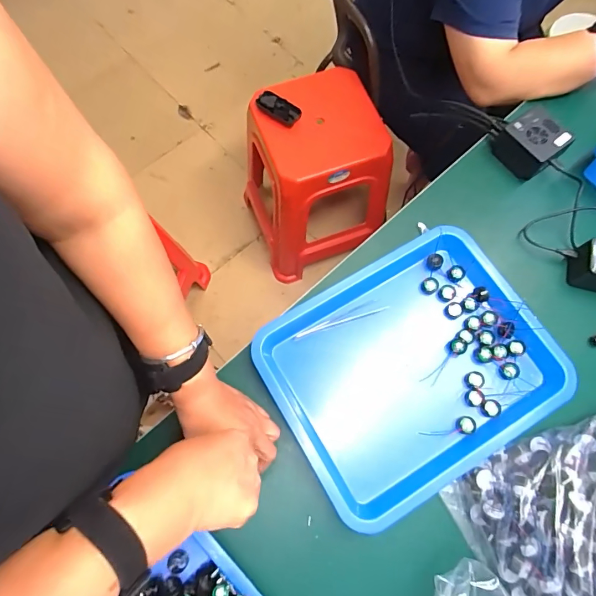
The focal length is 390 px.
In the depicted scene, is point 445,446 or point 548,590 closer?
point 548,590

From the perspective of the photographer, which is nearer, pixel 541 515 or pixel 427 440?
pixel 541 515

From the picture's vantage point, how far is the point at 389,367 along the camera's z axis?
53.1 centimetres

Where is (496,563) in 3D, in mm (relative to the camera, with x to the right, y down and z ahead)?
(210, 282, 417)

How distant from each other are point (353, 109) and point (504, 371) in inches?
28.73

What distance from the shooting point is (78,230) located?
0.284 metres

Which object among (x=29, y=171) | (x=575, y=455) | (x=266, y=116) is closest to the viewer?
(x=29, y=171)

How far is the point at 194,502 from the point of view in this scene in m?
0.300

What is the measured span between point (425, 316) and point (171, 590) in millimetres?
436

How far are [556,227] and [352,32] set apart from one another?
0.830 m

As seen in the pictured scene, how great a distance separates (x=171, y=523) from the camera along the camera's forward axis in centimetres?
28.5

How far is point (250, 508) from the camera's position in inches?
12.93

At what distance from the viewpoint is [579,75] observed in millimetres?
598

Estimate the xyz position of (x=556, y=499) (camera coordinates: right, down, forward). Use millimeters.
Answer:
(257, 200, 390)

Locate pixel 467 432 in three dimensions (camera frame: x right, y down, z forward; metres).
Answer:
(0.206, 0.163, 0.477)

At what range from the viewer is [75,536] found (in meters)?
0.247

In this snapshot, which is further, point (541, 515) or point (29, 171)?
point (541, 515)

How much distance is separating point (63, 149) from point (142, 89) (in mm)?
1698

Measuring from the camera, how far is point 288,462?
1.572ft

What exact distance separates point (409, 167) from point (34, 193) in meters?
1.361

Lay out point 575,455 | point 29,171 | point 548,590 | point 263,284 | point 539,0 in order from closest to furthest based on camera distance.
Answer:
point 29,171 → point 548,590 → point 575,455 → point 539,0 → point 263,284

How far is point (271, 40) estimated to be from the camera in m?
1.798

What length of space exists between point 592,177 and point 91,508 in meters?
0.728
